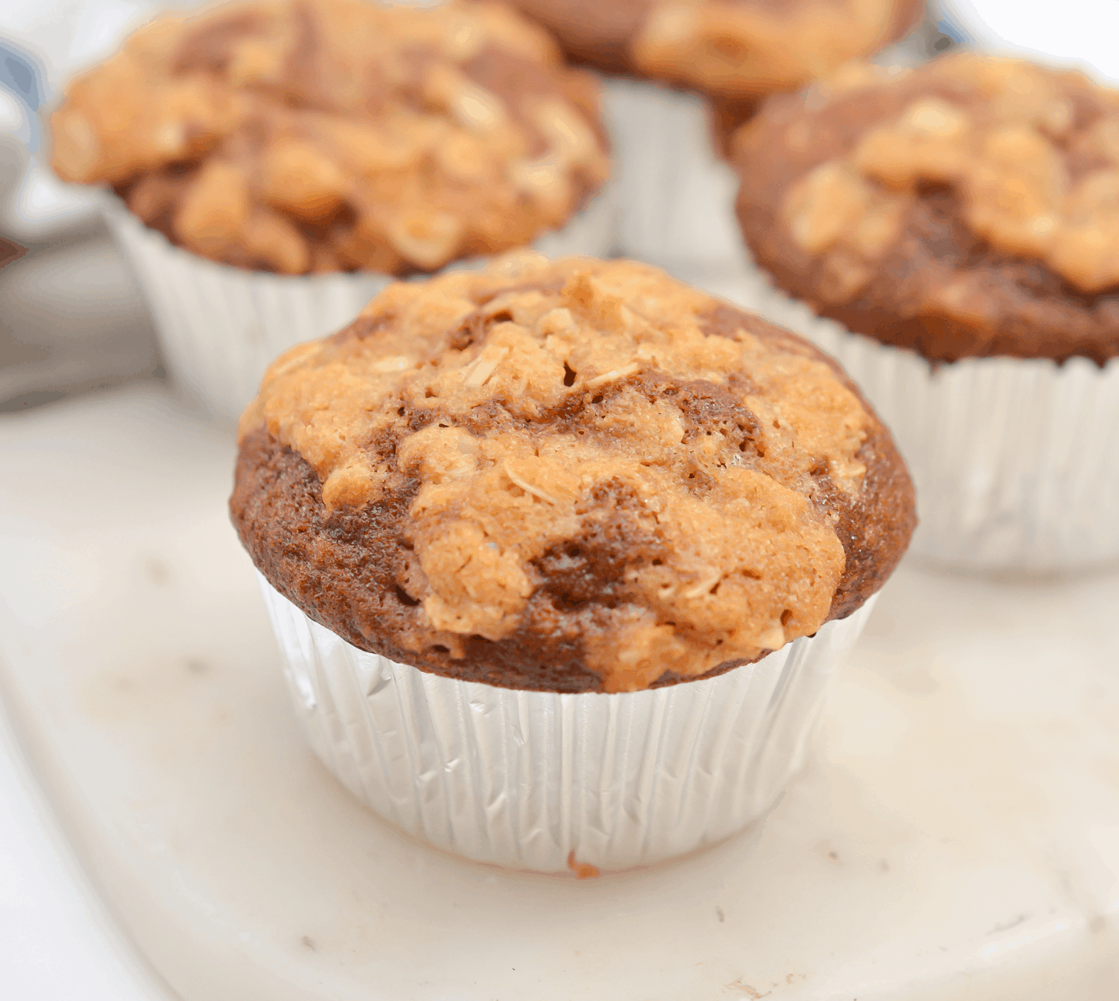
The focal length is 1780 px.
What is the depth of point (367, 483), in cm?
18.9
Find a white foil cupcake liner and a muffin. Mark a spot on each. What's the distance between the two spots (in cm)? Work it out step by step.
White foil cupcake liner: at (560, 751), depth ≈ 19.2 cm
Muffin: at (566, 557), depth ≈ 18.3 cm
Gap across the image ≈ 2.1 cm
Depth gap = 19.2 - 18.3 = 0.9 cm
Distance = sqrt(gap across the image^2 + depth gap^2) = sqrt(2.1^2 + 0.9^2) = 2.3 cm
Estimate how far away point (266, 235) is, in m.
0.252
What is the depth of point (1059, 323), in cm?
22.8
